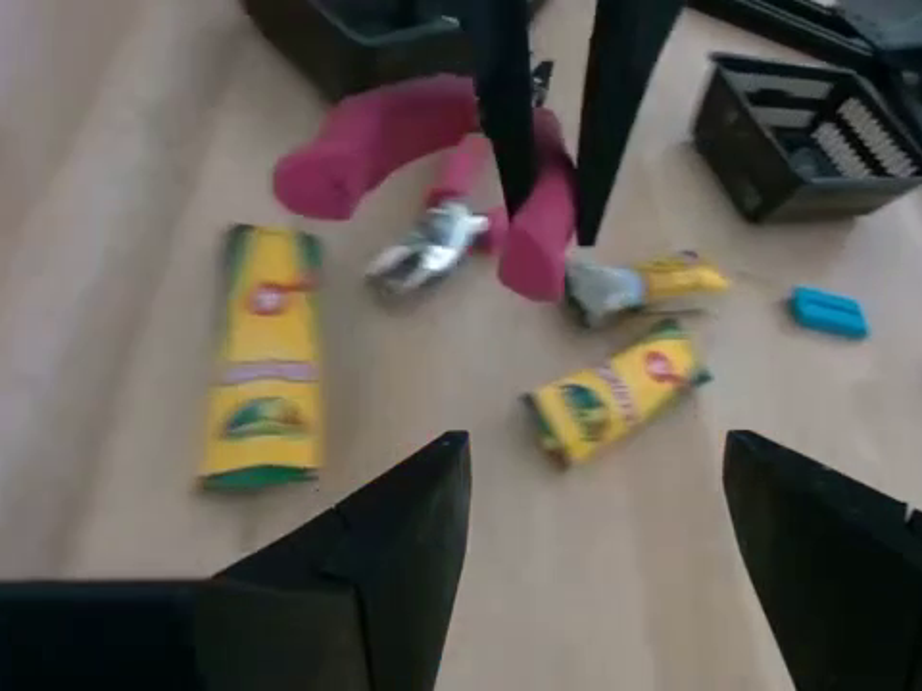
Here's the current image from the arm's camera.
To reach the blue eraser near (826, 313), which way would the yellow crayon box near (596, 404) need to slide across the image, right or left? right
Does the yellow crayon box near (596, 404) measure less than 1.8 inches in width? yes
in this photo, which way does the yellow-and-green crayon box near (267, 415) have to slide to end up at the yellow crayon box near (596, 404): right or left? right
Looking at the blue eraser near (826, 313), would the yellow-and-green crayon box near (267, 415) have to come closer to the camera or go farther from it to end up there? farther
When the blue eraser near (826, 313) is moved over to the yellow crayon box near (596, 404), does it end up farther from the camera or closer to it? closer
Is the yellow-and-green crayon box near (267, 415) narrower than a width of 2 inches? yes
